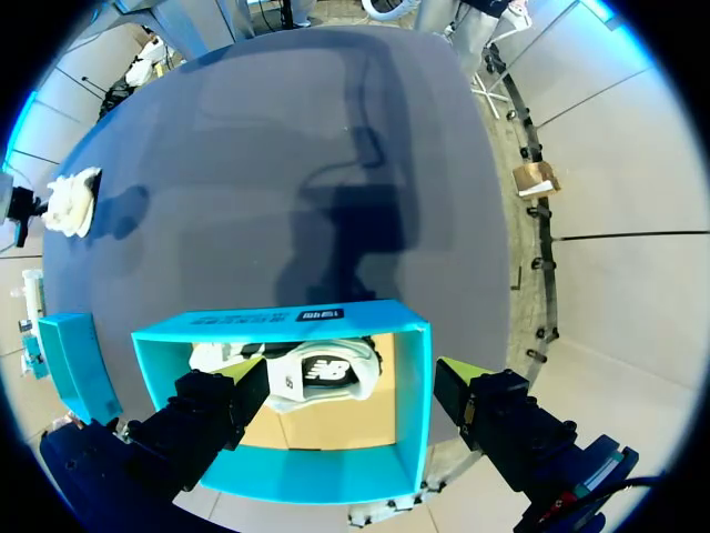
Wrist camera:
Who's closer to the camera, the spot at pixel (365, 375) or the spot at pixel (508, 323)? The spot at pixel (365, 375)
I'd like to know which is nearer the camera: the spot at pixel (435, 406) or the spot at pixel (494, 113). The spot at pixel (435, 406)
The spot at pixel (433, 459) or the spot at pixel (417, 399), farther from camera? The spot at pixel (433, 459)
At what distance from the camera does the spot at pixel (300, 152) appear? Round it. About 0.34 metres
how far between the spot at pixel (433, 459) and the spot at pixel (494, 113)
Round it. About 2.51 metres
